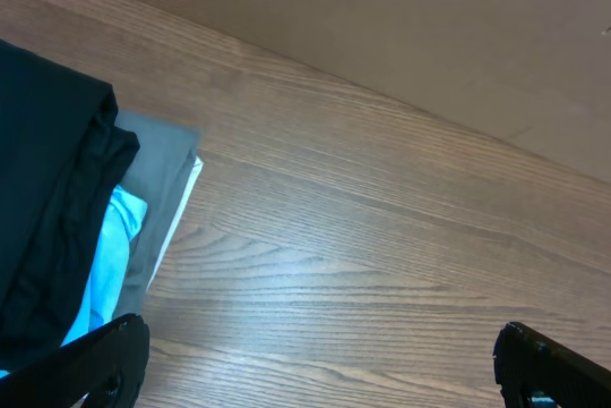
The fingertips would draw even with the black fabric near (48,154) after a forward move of 15.3 centimetres.
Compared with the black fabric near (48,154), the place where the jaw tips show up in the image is lower.
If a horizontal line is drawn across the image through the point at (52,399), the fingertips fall above it.
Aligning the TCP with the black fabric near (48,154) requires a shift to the left.
